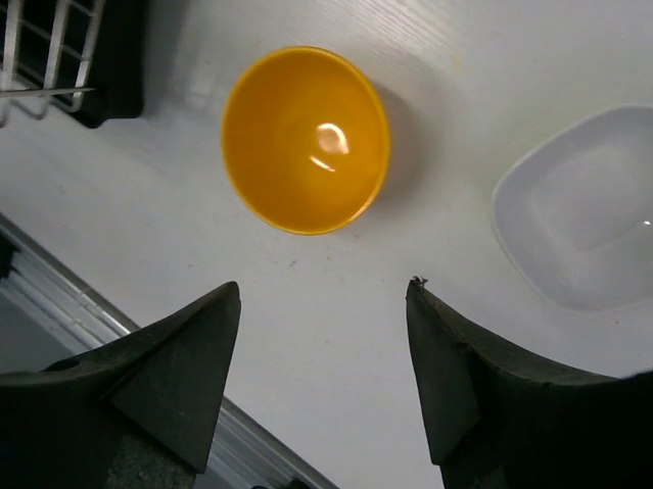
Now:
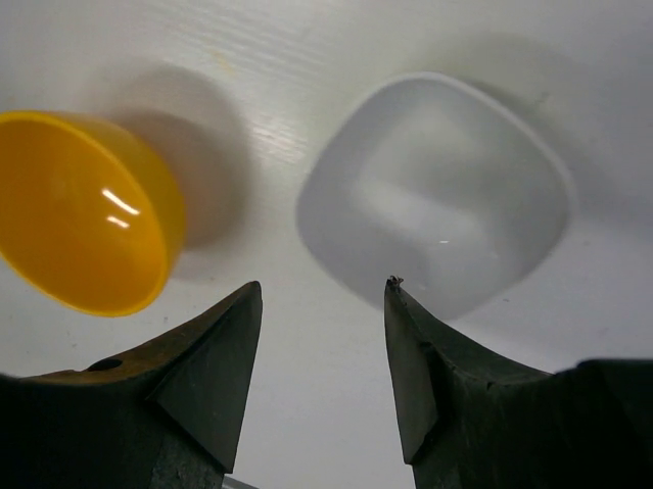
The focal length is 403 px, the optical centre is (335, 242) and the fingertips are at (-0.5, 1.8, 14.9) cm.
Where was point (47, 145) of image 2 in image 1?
[307, 78]
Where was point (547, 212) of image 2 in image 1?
out of view
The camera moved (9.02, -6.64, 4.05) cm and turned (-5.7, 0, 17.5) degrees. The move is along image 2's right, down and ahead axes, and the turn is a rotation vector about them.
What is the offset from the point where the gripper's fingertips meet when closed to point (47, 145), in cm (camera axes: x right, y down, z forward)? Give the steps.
Match in image 1: (307, 78)
Lens distortion: small
With the camera's turn undone = (307, 78) rotated by (5.7, 0, -17.5) degrees = (249, 47)
Parallax in x = 249 - 47 = 202 px
Pixels from centre = 249 - 335 = -86 px
Depth = (focal length * move right - pixels from centre * move ahead) / parallax = (403 * 9.02 - (-86) * 4.05) / 202 = (3635.06 - (-348.3)) / 202 = 3983.36 / 202 = 19.7 cm
Right of the camera ~ -14.3 cm
Down from the camera ~ -4.9 cm
From the fingertips = (right, down, depth) - fingertips = (-14.3, -4.9, 19.7) - (-0.5, 1.8, 14.9) = (-13.8, -6.7, 4.8) cm
Would closing now pinch that exact spot? no
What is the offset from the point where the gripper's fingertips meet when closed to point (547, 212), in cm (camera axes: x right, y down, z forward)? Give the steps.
Match in image 1: out of view, so can't triangulate
Estimated depth ~ 19.9 cm
Right of the camera = (x - centre x) * depth / focal length = (547 - 335) * 19.9 / 403 = 10.5 cm
Down from the camera = (y - centre y) * depth / focal length = (212 - 242) * 19.9 / 403 = -1.5 cm
From the fingertips = (right, down, depth) - fingertips = (10.5, -1.5, 19.9) - (-0.5, 1.8, 14.9) = (11.0, -3.3, 5.0) cm
Would closing now pinch that exact spot? no
